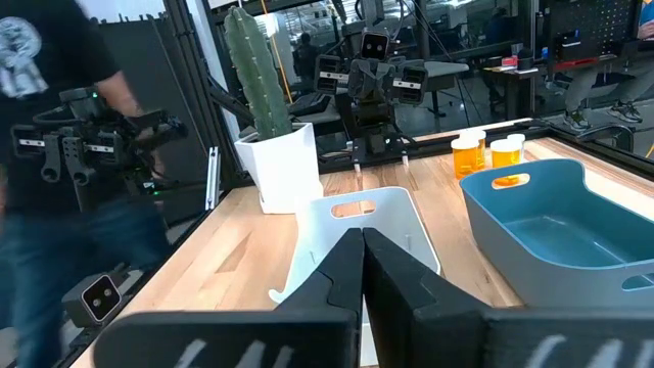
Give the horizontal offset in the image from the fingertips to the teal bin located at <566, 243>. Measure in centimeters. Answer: 24.6 cm right.
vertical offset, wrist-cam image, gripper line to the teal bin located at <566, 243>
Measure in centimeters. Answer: 13.5 cm down.
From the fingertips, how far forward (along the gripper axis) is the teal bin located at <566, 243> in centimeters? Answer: 22.7 cm.
